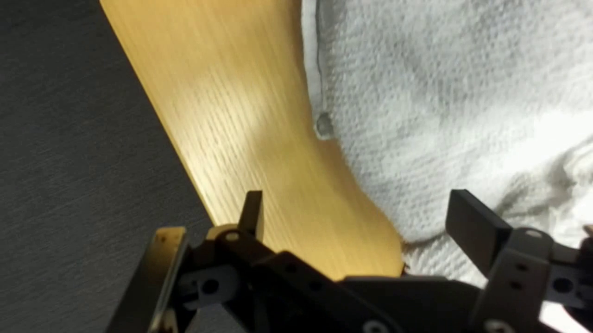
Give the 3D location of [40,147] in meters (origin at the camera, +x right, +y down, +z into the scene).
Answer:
(-0.733, -0.057, 0.970)

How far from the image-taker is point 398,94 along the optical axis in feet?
0.66

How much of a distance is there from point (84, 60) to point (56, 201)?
0.43m

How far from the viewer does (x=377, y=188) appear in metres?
0.22

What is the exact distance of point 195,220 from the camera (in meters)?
1.06

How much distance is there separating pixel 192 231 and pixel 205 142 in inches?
35.27

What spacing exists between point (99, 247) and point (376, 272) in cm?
105.3

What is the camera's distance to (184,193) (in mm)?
1031

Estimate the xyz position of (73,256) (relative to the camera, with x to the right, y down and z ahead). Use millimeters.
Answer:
(-695, 278, 1057)

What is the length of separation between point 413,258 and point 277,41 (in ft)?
0.57

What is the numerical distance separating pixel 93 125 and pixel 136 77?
187mm

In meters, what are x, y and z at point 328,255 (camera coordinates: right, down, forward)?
(0.024, 0.067, 0.259)

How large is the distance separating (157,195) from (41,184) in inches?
13.02

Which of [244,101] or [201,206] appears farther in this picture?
[201,206]

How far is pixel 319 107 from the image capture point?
0.23 meters

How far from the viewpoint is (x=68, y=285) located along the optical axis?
1081mm

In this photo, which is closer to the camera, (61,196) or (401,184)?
(401,184)

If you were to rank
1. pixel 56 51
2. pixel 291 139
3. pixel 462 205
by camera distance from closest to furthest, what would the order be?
pixel 462 205 → pixel 291 139 → pixel 56 51

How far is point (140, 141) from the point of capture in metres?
0.98

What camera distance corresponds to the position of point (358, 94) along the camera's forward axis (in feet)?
0.66

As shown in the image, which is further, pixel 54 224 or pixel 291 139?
pixel 54 224

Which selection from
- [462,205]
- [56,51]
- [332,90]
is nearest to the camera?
[462,205]

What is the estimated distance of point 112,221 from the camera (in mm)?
1037
